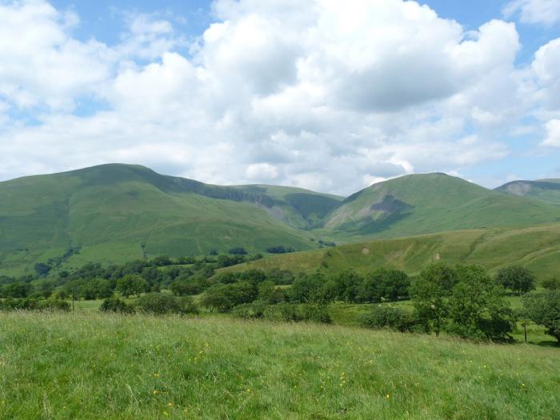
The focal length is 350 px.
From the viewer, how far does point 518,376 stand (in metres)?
9.89

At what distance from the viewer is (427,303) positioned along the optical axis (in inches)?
2662

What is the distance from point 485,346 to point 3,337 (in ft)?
57.4

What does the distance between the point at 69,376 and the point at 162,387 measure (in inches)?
90.9

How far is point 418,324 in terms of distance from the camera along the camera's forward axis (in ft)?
219

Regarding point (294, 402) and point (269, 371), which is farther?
point (269, 371)

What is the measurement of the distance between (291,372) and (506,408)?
502 cm

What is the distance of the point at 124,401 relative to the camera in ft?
25.2

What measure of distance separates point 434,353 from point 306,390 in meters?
6.26

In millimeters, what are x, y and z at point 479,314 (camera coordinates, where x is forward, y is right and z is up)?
(60031, 34267, -17855)

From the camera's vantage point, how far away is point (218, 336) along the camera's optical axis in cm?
1230

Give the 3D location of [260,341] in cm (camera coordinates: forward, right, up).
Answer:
(1223, -69, -459)

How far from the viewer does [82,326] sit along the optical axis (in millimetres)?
12180

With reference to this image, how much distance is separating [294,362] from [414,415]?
3722 millimetres

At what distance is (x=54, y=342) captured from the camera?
10195mm

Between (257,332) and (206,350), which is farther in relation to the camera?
(257,332)

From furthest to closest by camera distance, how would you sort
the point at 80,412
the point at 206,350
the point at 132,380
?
the point at 206,350
the point at 132,380
the point at 80,412

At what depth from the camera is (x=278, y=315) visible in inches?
2357

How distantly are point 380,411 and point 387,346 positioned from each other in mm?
5820

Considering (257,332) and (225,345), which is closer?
(225,345)

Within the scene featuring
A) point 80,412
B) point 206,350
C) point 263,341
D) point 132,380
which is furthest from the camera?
point 263,341

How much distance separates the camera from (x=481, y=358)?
11.9 m

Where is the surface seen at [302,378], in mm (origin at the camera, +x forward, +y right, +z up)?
(9164, 577, -4403)
